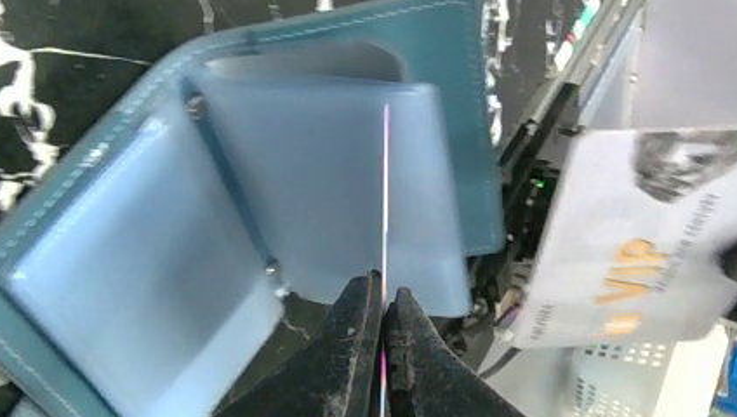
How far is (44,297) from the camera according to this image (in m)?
0.163

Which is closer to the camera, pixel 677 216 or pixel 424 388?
pixel 424 388

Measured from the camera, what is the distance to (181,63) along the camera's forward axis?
0.188 metres

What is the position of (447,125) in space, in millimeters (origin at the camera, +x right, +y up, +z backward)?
(20, 21, -190)

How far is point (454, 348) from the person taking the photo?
1.503ft

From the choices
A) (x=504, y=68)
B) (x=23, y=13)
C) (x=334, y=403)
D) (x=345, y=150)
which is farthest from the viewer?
(x=504, y=68)

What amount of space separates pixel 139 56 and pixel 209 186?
37 mm

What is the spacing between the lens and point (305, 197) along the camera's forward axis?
196mm

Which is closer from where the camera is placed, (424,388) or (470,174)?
(424,388)

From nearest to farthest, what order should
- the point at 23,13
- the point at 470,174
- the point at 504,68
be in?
1. the point at 23,13
2. the point at 470,174
3. the point at 504,68

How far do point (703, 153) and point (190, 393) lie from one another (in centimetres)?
14.7

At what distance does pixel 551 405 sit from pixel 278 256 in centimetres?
65.0

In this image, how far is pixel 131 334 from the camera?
0.609 ft

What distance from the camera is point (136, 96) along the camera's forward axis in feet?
0.592

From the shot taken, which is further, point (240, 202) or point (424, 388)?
point (240, 202)

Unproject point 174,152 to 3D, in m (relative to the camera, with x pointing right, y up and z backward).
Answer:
(-0.047, 0.014, -0.185)

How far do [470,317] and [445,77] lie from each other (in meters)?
0.280

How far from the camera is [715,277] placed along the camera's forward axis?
6.84 inches

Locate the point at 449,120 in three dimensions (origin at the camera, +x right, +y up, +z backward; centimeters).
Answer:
(2.0, 2.2, -18.9)

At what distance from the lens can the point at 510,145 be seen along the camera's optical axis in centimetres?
45.1

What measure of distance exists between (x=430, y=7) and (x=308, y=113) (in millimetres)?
38

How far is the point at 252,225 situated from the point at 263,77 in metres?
0.049

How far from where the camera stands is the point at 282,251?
0.218 meters
